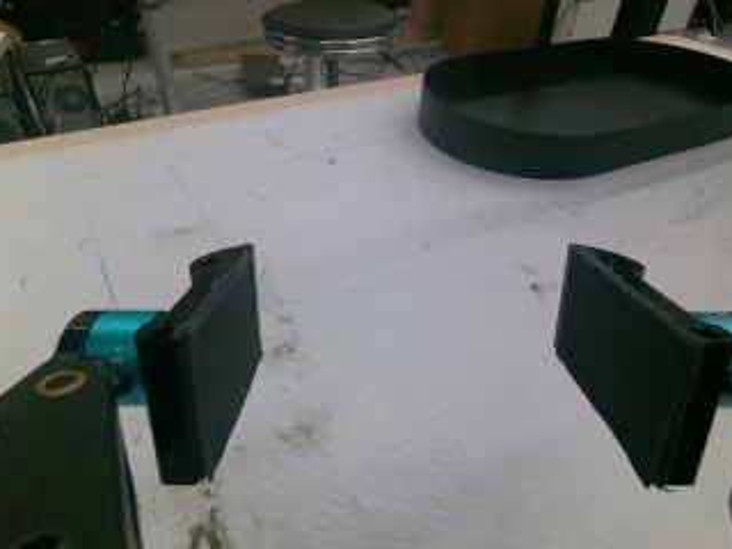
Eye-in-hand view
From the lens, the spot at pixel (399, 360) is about 197 mm away.
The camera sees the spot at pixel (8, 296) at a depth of 218 mm.
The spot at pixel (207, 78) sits 2249 mm from the camera.
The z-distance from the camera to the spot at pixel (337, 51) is 1050 mm.
